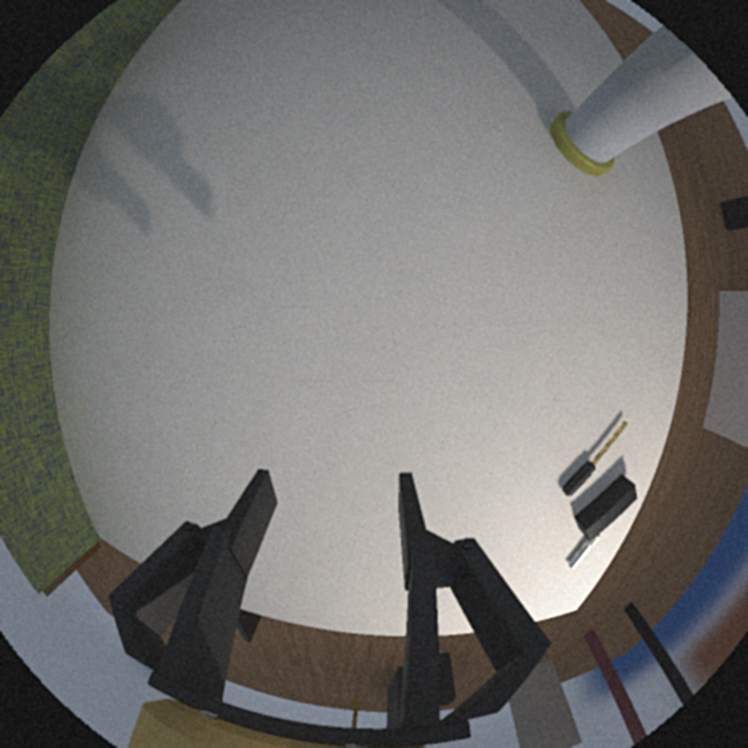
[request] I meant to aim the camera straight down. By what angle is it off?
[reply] Around 10°
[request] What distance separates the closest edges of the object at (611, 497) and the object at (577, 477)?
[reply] Around 5 cm
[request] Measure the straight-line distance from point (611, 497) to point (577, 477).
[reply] Around 8 cm
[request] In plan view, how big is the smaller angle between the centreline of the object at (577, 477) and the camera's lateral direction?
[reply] Around 47°
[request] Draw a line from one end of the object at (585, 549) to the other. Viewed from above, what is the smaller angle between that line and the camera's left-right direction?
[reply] Around 71°
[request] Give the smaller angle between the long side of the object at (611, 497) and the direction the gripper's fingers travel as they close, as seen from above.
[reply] Around 37°
